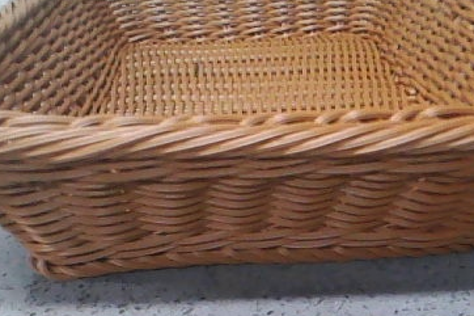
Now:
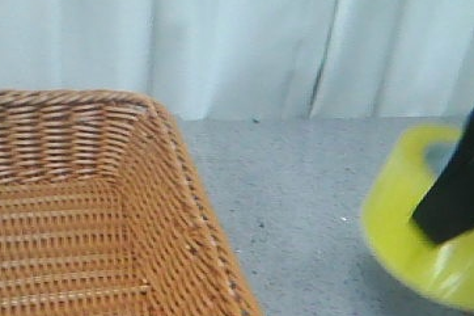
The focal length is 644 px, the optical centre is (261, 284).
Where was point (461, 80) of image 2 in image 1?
out of view
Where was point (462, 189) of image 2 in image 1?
moved
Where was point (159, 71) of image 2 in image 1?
out of view
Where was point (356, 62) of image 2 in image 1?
out of view
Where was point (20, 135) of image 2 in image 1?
out of view
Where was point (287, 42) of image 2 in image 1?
out of view
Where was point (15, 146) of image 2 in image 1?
out of view
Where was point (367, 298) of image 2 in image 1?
out of view
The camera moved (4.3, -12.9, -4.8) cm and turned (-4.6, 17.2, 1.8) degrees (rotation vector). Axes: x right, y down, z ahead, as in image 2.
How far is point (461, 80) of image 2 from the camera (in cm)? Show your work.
Same point in image 1: out of view, so can't triangulate
Depth ≈ 69.1 cm
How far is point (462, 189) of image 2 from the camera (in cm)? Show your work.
Same point in image 1: it moved, so can't triangulate
Depth ≈ 29.2 cm
